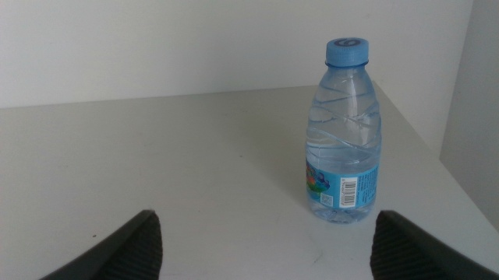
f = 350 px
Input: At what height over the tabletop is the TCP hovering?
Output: The tips are 16.3 centimetres up.
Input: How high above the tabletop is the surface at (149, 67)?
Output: It's 5.7 centimetres up.
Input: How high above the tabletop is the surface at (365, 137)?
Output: Its height is 9.7 centimetres.
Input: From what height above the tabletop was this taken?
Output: It's 25.1 centimetres up.
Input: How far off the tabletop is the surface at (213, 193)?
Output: It's 0.0 centimetres up.
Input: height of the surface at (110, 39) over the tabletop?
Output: It's 10.8 centimetres up.
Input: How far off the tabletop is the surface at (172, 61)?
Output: Its height is 6.5 centimetres.
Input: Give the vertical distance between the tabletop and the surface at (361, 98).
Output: It's 12.9 centimetres up.
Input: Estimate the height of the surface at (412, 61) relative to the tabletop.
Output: Its height is 4.0 centimetres.
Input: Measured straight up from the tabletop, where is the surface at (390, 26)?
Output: It's 10.2 centimetres up.
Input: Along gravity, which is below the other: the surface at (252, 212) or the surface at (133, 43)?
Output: It's the surface at (252, 212).
